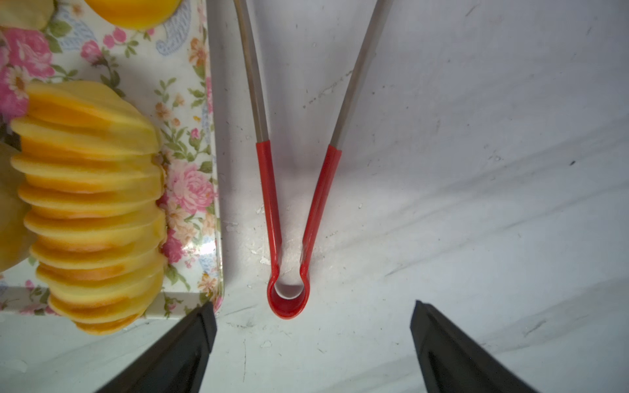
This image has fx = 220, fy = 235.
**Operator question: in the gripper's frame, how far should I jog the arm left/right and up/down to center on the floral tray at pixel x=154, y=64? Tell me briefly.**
Move the gripper 99 mm left and 93 mm up.

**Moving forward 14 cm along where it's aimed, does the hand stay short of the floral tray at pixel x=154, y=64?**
No

